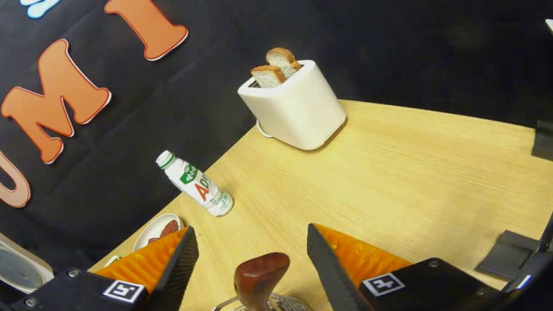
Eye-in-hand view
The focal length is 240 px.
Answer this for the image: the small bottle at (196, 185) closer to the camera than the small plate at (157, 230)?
Yes.
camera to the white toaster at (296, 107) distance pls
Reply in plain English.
I'd say 36.4 centimetres.
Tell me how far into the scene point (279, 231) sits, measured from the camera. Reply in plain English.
Its depth is about 34.7 centimetres.
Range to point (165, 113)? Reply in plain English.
It's 64.8 centimetres away.
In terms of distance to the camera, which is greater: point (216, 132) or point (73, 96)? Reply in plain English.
Point (216, 132).
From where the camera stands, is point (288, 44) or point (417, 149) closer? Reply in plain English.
Closer: point (417, 149)
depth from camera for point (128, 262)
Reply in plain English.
I'd estimate 8.9 centimetres.
